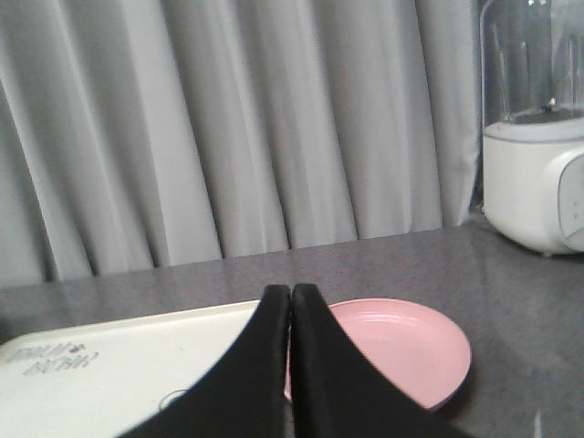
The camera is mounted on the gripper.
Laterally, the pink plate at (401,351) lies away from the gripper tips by 0.120 meters to the right.
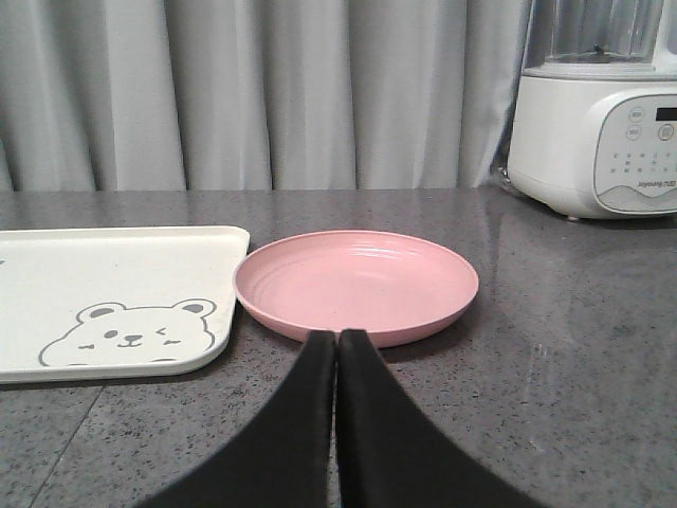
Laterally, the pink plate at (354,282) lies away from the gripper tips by 0.018 meters to the right.
